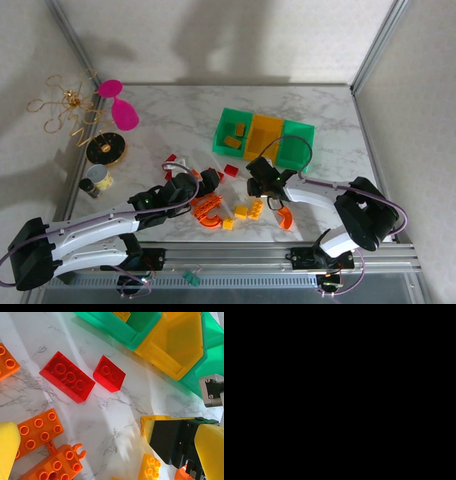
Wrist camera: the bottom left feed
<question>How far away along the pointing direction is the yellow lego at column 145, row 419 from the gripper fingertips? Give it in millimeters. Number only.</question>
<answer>140</answer>
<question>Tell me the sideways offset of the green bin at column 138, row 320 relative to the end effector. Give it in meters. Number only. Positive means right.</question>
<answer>0.051</answer>
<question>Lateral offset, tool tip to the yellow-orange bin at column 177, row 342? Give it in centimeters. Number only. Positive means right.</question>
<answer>15.0</answer>
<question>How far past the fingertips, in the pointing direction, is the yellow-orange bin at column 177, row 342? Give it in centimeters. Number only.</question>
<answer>29.8</answer>
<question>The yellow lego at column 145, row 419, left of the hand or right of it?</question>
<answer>right</answer>
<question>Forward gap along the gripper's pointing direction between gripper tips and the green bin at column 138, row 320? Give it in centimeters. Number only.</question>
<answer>23.8</answer>
